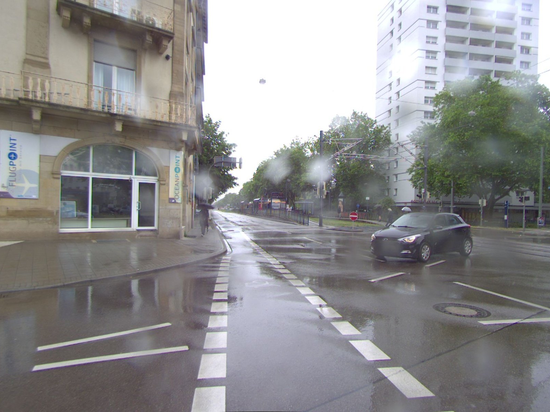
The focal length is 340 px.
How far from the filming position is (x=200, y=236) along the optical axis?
16569 mm

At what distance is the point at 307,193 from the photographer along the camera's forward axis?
7868 cm

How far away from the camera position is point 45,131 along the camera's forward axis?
39.2 ft

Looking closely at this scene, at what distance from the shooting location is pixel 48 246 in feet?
39.5

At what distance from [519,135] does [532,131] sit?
1.36 m

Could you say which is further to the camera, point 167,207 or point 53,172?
point 167,207

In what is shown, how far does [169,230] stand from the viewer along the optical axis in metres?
14.6

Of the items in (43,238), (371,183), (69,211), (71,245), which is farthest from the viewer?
(371,183)

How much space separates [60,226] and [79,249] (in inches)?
42.6

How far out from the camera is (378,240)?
10.9 meters

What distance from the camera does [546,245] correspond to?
14288 millimetres

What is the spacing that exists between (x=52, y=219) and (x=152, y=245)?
388 cm

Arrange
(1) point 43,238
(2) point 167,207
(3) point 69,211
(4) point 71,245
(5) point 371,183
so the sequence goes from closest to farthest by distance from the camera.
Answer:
(4) point 71,245 < (1) point 43,238 < (3) point 69,211 < (2) point 167,207 < (5) point 371,183

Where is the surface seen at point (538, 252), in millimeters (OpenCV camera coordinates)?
(9068, 1556, 11945)

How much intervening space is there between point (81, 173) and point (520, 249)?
16.8 m

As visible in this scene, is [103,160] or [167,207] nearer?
[103,160]

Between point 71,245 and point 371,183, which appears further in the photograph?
point 371,183

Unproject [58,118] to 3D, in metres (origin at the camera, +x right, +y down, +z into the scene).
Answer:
(-7.93, -3.06, 12.16)

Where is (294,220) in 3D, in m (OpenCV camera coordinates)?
(2.01, 1.40, 34.83)

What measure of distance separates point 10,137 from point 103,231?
433 cm

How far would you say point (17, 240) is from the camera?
447 inches

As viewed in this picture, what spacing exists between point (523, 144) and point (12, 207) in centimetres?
5054

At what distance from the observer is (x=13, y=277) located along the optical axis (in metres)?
11.4
